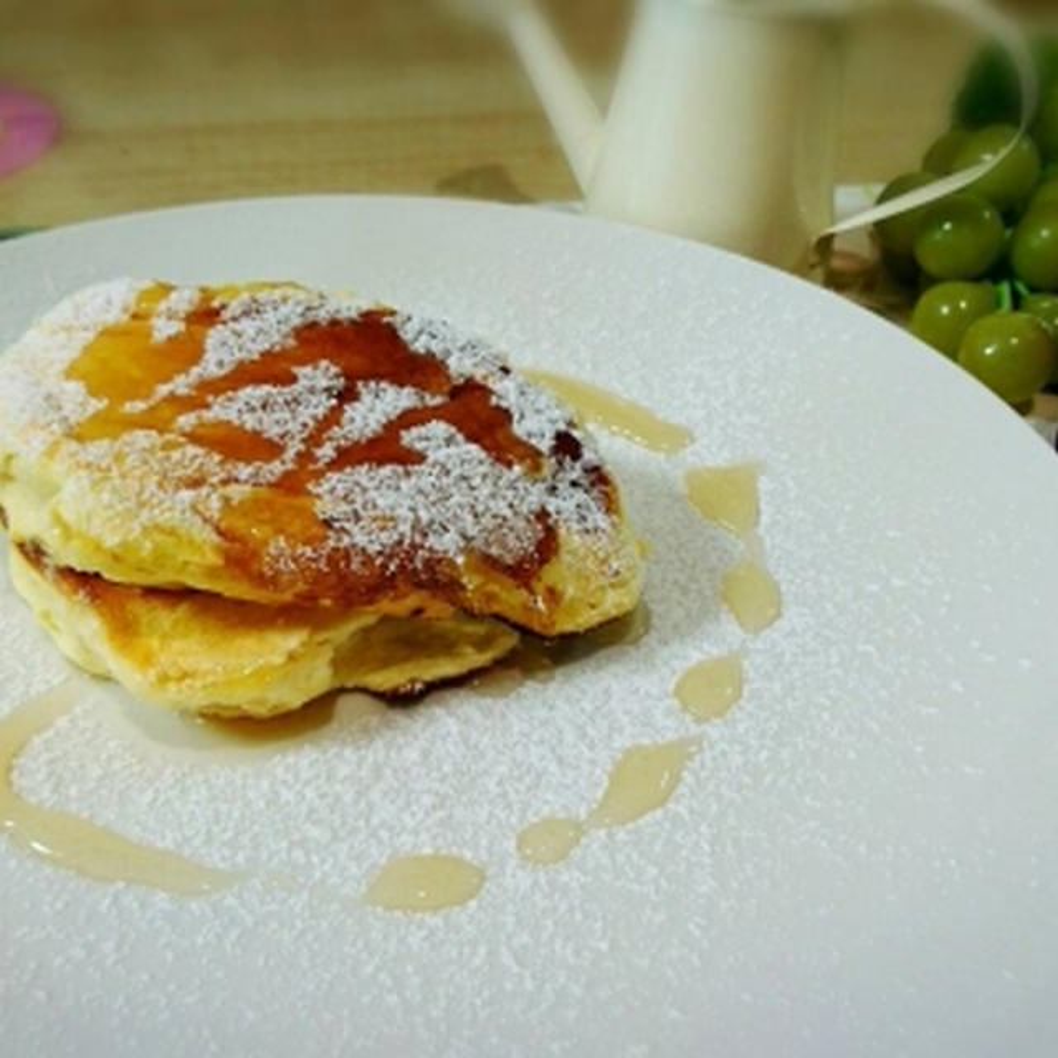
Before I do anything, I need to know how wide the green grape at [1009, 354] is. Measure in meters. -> about 0.020 meters
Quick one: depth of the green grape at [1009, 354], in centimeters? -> about 54.3 centimeters
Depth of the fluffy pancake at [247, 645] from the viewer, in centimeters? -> about 42.7 centimeters
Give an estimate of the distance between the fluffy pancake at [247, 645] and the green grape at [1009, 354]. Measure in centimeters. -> about 21.3 centimeters
